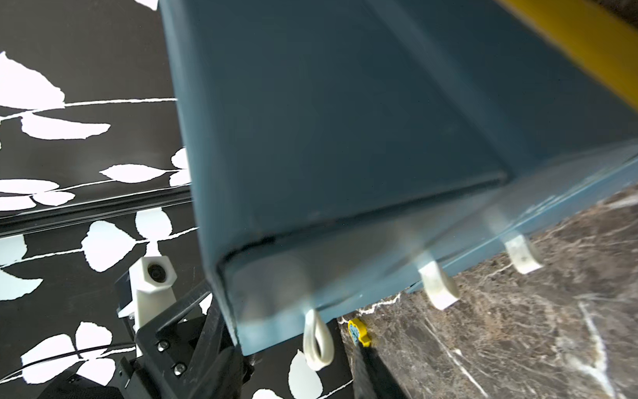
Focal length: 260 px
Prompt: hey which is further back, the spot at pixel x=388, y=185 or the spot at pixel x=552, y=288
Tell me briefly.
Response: The more distant is the spot at pixel x=552, y=288.

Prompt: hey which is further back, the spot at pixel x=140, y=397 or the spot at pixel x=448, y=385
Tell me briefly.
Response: The more distant is the spot at pixel x=448, y=385.

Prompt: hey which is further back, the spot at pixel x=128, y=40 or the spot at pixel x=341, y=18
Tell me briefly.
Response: The more distant is the spot at pixel x=128, y=40.

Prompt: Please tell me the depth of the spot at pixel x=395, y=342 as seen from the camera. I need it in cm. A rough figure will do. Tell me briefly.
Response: Looks like 41 centimeters.

